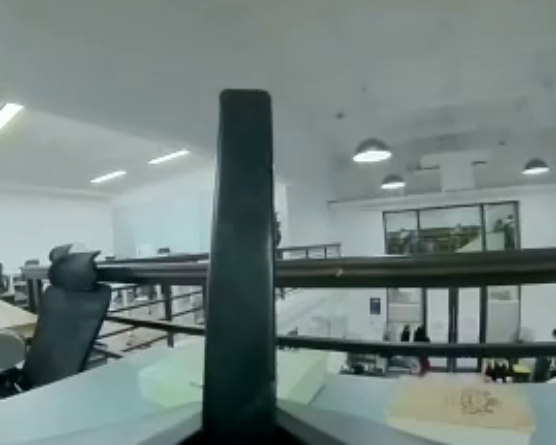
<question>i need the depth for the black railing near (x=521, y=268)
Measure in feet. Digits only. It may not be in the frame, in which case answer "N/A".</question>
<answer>1.9</answer>
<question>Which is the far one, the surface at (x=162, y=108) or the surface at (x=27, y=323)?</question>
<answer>surface at (x=162, y=108)</answer>
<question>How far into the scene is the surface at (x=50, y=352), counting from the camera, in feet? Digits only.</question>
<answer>3.2</answer>
